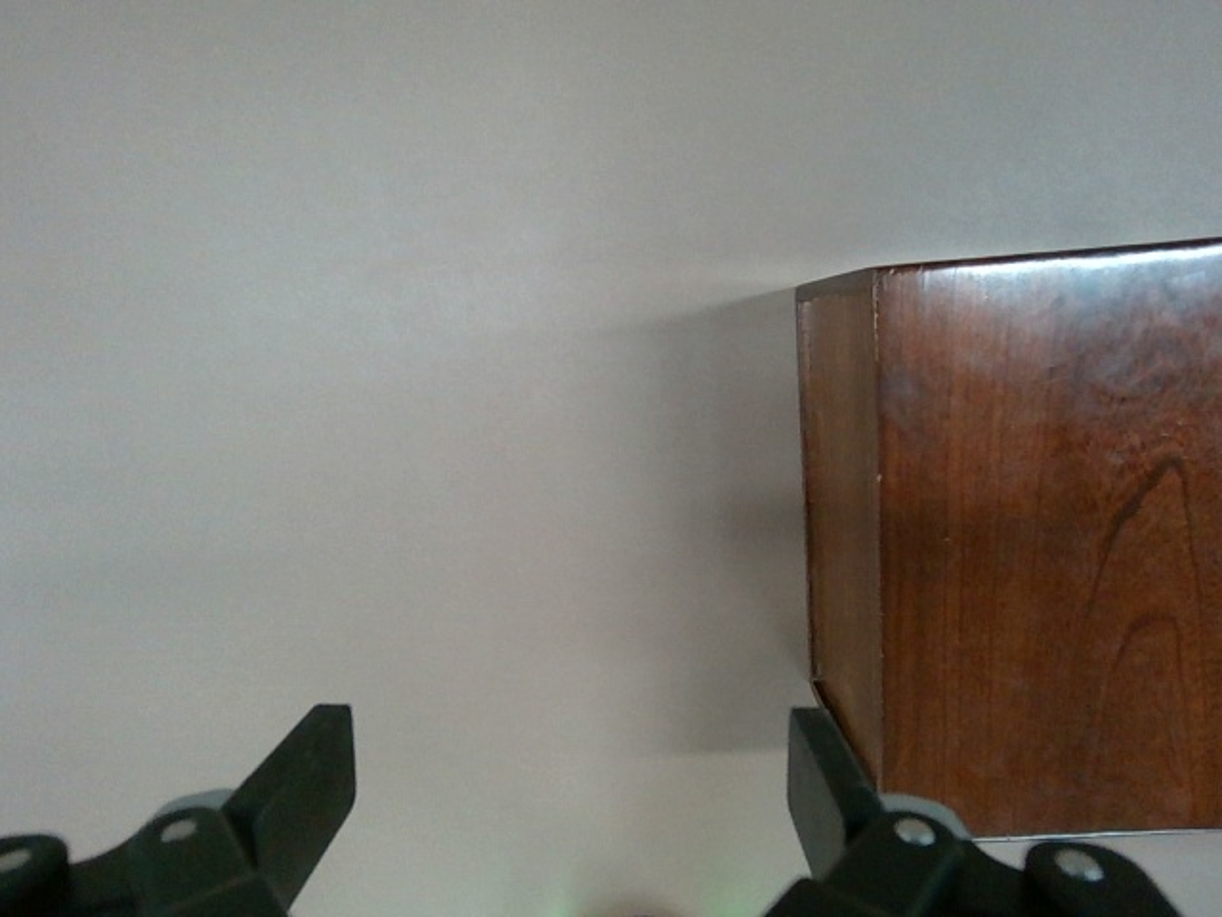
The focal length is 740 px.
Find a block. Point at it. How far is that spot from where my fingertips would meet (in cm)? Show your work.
Where the fingertips would meet: pixel (570, 746), depth ≈ 16.4 cm
Block: pixel (1012, 415), depth ≈ 39.9 cm
Ahead = object depth − fingertip depth = 39.9 − 16.4 = 23.5 cm
Right of the fingertips ≈ 22.5 cm
Down from the fingertips ≈ -9.0 cm
Straight-line distance = √(ahead² + right² + down²) = √(23.5² + 22.5² + (-9.0)²) = 33.8 cm
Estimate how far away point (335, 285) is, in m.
0.61
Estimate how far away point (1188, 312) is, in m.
0.39
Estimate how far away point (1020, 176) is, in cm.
57.3
